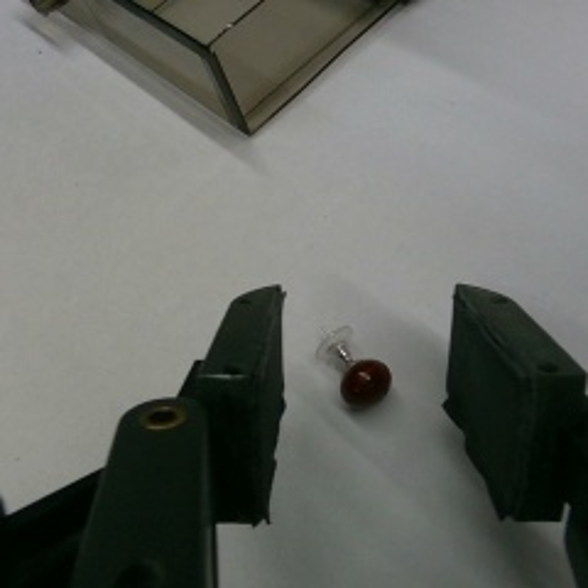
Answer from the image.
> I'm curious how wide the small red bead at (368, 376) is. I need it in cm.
about 1.0 cm
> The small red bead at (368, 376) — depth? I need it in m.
about 0.110 m
